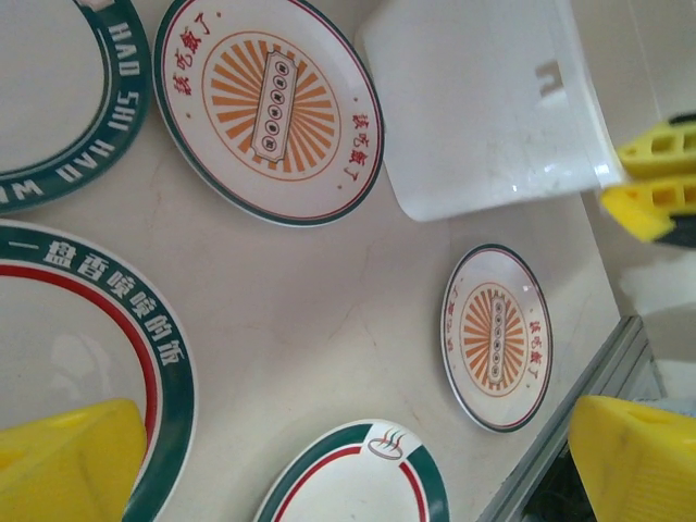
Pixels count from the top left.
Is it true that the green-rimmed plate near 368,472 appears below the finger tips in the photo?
Yep.
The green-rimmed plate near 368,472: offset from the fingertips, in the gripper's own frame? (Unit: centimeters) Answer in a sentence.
Move the gripper 1 cm right, 20 cm down and 14 cm forward.
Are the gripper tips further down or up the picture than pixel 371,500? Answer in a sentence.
In the picture, the gripper tips appear further up.
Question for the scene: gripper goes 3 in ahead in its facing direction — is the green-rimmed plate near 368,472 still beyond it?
Yep.
